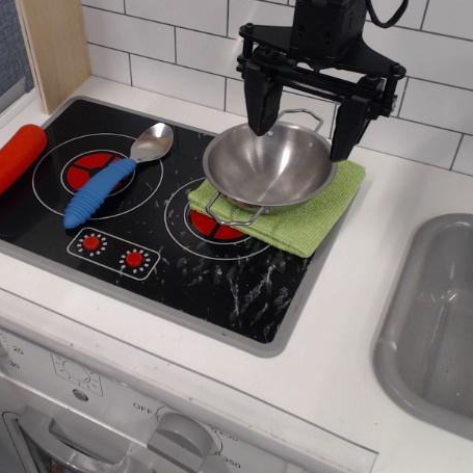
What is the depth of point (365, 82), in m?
0.365
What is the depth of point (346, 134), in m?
0.379
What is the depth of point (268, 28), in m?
0.389
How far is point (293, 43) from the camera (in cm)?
36.5
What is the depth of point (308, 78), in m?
0.381
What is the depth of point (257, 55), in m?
0.391
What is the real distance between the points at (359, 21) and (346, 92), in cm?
4.2
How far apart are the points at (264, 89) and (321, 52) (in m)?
0.047
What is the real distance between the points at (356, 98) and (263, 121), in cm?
7.0
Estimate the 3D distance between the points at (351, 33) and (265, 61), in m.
0.053
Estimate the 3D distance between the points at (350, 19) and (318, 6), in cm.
2.4
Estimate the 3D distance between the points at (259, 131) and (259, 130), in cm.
0.1
